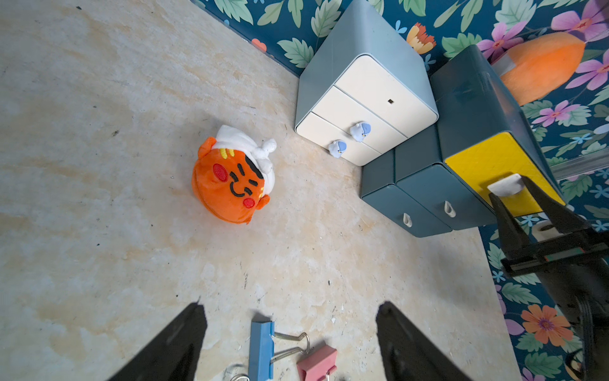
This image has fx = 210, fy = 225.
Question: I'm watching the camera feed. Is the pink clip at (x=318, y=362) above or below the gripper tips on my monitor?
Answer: In the frame, the pink clip at (x=318, y=362) is below the gripper tips.

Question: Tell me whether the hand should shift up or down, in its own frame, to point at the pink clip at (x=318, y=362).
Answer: The gripper should go down.

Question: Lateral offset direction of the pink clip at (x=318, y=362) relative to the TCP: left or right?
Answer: My answer: right.

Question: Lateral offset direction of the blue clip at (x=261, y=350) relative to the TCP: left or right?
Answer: My answer: left.

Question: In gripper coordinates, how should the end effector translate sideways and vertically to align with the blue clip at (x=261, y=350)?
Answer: Go 3.6 cm to the left and 15.7 cm down.

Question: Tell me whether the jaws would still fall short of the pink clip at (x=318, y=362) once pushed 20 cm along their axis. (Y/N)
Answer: N.

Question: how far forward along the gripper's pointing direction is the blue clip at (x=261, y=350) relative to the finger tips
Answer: 7.0 cm from the fingertips.

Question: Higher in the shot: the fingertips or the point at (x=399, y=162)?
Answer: In the shot, the point at (x=399, y=162) appears higher than the fingertips.

